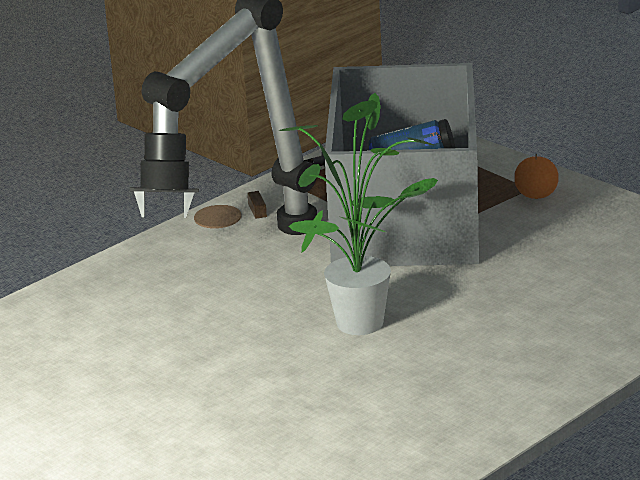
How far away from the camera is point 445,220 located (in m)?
3.486

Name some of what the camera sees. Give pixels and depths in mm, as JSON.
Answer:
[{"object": "block", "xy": [257, 204], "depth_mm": 3715}]

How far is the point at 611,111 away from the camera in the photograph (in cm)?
585.4

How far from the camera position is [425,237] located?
11.495 ft

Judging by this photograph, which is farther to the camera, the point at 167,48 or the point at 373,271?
the point at 167,48

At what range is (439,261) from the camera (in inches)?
138.77

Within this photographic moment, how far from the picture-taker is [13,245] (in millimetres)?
5309

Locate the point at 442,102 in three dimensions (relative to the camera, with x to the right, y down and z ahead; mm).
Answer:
(230, -259, 3784)

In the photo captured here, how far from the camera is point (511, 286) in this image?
344.9 centimetres

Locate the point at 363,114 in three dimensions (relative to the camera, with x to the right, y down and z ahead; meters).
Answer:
(0.069, -0.199, 3.185)

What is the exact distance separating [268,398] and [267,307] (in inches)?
11.39

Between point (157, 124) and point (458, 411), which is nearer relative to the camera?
point (458, 411)

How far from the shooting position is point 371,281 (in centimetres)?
328.7

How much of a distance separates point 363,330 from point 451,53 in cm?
308.2

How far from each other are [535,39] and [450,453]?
351.9 cm

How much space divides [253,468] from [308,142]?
9.117 feet

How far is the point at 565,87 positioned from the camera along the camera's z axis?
6.023 metres

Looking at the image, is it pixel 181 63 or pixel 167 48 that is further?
pixel 167 48
